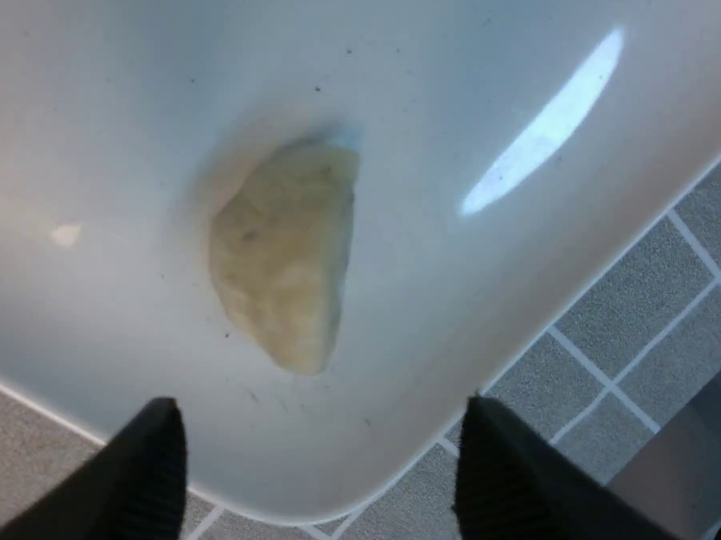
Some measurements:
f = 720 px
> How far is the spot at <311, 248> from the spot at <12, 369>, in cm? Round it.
Approx. 7 cm.
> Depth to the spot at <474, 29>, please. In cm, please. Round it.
Approx. 17 cm.
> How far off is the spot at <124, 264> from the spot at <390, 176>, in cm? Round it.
Approx. 7 cm.
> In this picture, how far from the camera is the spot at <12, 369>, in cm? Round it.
Approx. 15 cm.
